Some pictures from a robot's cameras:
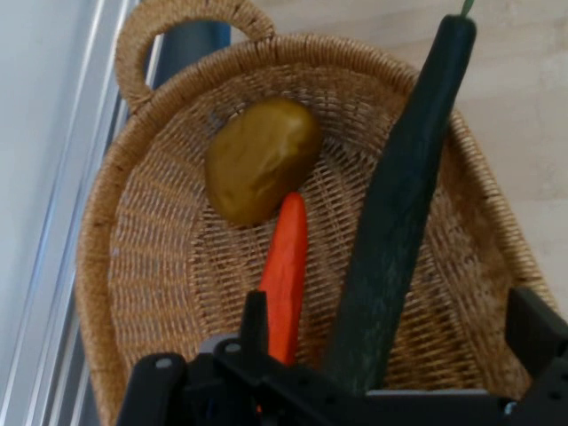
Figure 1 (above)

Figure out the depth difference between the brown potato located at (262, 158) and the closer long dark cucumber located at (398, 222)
6.1 centimetres.
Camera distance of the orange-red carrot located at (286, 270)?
34.9 centimetres.
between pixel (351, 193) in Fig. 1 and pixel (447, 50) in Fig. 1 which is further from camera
Pixel (351, 193) in Fig. 1.
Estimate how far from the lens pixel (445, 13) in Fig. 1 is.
38.4 centimetres.
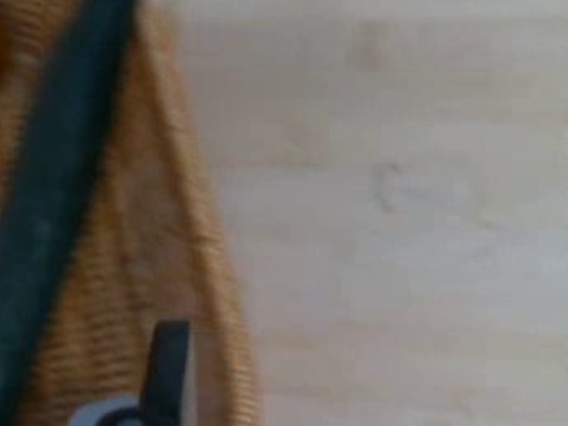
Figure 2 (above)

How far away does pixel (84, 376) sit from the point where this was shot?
42.2 centimetres.
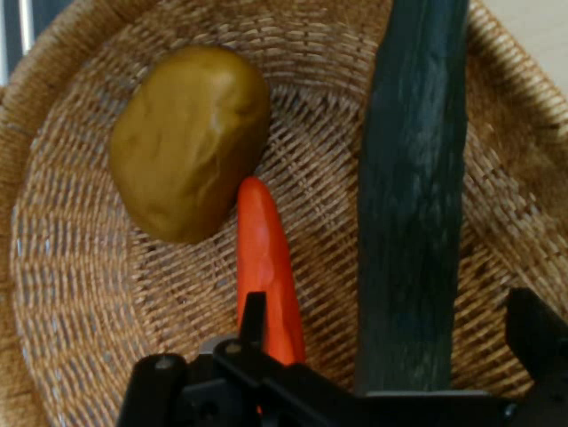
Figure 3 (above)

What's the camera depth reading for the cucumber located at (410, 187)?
17.4 centimetres.
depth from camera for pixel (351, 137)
25.6 centimetres.
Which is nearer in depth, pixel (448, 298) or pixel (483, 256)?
Pixel (448, 298).
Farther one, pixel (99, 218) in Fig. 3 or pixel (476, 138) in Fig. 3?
Pixel (99, 218) in Fig. 3.
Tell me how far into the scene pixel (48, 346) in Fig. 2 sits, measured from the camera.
42.9 centimetres.
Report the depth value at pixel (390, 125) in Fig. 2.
43.8 centimetres.
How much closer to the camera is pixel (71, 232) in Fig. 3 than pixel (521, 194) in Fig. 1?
5.7 centimetres.
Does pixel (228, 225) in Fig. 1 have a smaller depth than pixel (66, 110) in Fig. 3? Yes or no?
No.
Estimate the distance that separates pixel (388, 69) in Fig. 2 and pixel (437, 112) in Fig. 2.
3.0 centimetres.
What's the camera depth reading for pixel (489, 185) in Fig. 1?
27.1 centimetres.
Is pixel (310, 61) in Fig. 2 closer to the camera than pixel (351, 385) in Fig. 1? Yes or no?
No.
